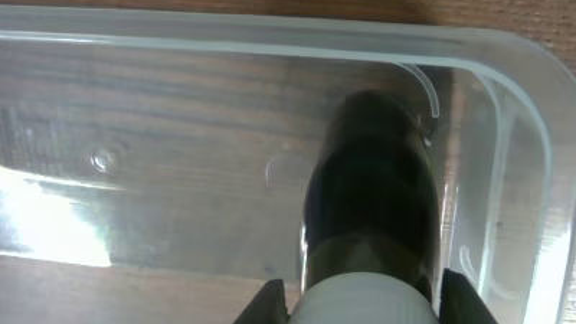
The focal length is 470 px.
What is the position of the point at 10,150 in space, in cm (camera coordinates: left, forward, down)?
(12.7, 23.2, -0.6)

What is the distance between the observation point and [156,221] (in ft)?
0.740

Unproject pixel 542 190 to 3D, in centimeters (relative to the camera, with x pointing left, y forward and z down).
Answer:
(-9.7, 17.0, 1.1)

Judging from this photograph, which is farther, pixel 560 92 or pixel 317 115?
pixel 317 115

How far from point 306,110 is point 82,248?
0.134m

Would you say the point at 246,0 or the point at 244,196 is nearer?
the point at 246,0

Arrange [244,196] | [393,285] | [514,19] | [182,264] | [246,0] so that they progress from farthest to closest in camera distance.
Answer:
[182,264] > [244,196] > [246,0] > [514,19] > [393,285]

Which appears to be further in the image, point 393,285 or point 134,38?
point 134,38

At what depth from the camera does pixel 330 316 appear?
7.4 cm

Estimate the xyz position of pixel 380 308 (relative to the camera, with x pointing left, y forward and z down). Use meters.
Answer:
(-0.015, 0.073, 0.023)

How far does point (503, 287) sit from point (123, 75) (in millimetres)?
183

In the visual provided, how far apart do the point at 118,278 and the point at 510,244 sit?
7.24 inches

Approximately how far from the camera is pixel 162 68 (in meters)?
0.198

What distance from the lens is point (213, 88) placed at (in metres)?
0.196

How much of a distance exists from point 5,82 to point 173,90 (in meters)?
0.080

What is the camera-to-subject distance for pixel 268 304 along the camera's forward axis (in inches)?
3.24

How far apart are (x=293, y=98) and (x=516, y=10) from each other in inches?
3.56

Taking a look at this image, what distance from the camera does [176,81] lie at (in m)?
0.199

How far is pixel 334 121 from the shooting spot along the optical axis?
18.0 centimetres

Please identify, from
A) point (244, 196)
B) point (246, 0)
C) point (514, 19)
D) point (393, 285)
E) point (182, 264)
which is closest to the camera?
point (393, 285)

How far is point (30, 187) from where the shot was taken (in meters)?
0.236

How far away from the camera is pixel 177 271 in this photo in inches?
9.17

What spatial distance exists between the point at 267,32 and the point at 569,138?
0.121 m
